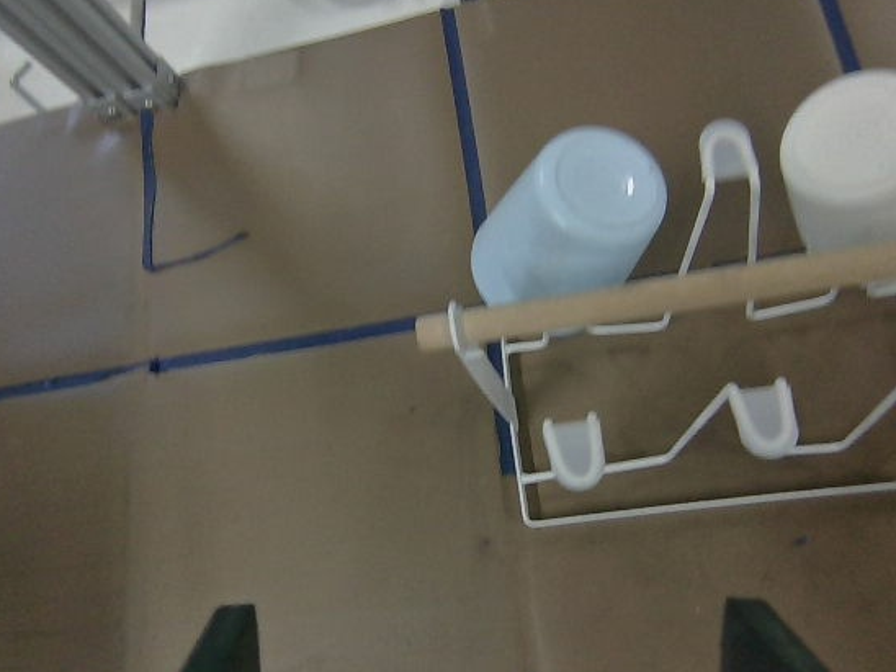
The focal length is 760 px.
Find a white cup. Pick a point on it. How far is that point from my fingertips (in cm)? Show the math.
Where the fingertips would meet: pixel (486, 618), depth ≈ 16.0 cm
White cup: pixel (574, 226), depth ≈ 30.1 cm
Ahead = object depth − fingertip depth = 30.1 − 16.0 = 14.1 cm
Right of the fingertips ≈ 4.5 cm
Down from the fingertips ≈ -10.5 cm
Straight-line distance = √(ahead² + right² + down²) = √(14.1² + 4.5² + (-10.5)²) = 18.1 cm
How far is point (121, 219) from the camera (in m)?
0.562
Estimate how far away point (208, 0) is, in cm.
70.5
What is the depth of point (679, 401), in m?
0.426
